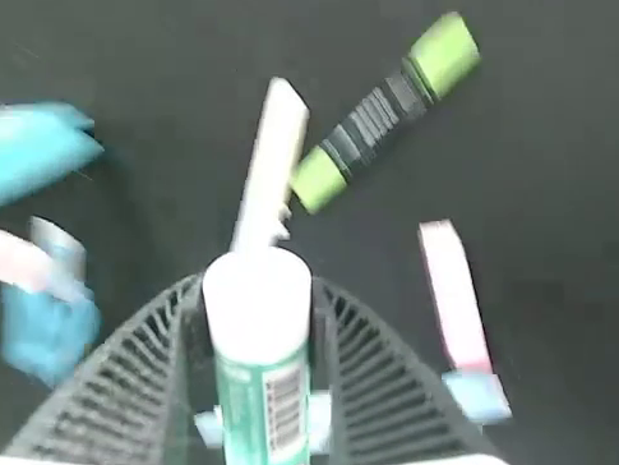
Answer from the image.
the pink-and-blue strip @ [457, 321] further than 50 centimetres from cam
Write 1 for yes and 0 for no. 0
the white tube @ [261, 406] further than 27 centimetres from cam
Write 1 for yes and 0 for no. 0
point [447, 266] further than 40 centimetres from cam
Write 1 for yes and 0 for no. 0
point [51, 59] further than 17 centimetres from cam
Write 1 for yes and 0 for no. 1
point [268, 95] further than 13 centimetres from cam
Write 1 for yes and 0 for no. 1
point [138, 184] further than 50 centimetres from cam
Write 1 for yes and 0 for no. 0
